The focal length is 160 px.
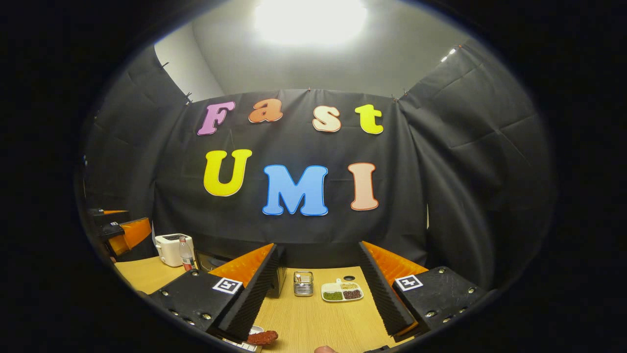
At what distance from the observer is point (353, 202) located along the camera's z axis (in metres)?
0.812

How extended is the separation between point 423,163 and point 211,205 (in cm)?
127.6

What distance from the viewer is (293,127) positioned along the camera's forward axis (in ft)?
3.003

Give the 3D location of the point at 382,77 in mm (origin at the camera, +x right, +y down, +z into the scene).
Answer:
(788, -1343, 1324)

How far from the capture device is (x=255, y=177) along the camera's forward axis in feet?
2.711

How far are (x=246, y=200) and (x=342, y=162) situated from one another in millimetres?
584

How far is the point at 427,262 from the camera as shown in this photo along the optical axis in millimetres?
614

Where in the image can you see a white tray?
(245, 344)

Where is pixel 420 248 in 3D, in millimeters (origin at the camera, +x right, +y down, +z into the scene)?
(599, 440, 667)

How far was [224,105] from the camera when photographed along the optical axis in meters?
0.946

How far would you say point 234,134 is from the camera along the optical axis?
882mm

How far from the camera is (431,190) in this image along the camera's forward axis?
689 mm

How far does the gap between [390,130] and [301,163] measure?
64.8 centimetres

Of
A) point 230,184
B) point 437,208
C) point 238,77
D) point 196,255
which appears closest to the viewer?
point 196,255

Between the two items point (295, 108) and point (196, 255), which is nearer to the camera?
point (196, 255)

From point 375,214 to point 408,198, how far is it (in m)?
0.220

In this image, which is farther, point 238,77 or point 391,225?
point 238,77

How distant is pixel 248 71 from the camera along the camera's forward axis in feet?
4.753
